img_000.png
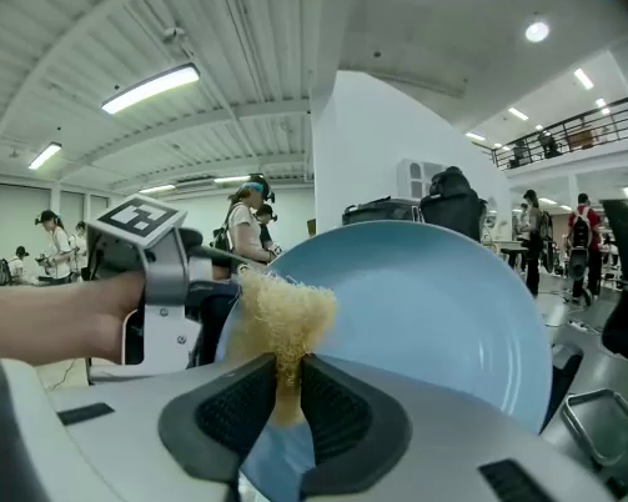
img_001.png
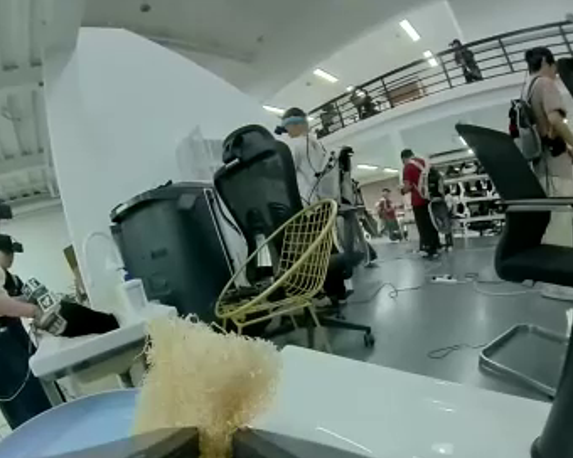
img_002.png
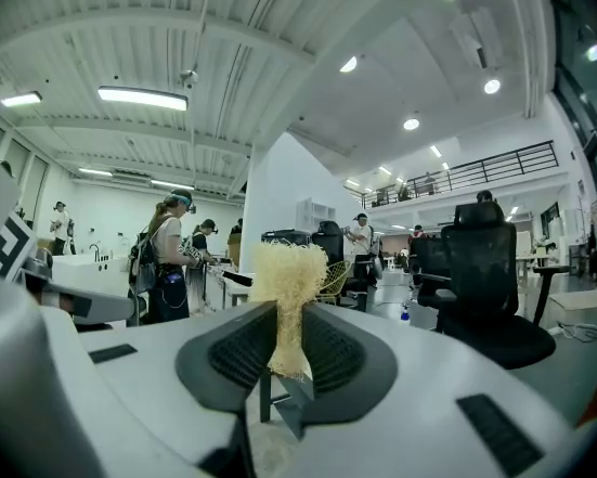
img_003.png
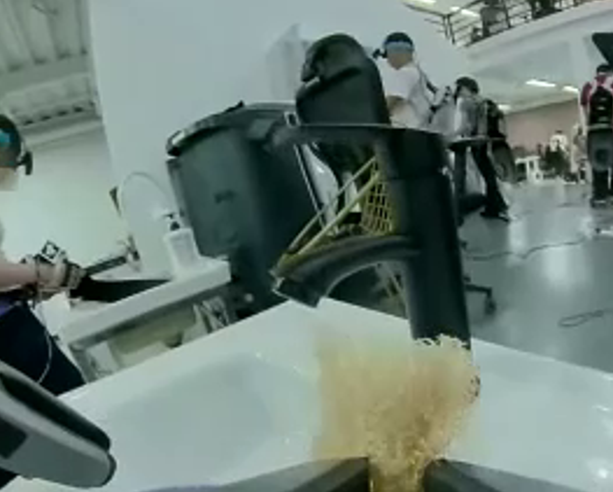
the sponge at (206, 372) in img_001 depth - 0.09 meters.
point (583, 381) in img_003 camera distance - 0.17 meters.
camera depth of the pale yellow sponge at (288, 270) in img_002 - 0.11 meters.
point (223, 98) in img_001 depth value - 3.12 meters.
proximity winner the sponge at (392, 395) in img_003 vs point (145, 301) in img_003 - The sponge at (392, 395) in img_003.
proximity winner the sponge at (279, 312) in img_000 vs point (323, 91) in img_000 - The sponge at (279, 312) in img_000.
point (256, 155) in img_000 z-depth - 3.53 meters.
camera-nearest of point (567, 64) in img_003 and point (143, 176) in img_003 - Point (143, 176) in img_003.
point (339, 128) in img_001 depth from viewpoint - 5.62 meters.
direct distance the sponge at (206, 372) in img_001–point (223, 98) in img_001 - 3.55 meters.
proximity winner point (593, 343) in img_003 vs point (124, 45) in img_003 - Point (593, 343) in img_003.
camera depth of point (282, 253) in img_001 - 1.12 meters.
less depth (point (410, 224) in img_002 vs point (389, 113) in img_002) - Point (389, 113) in img_002.
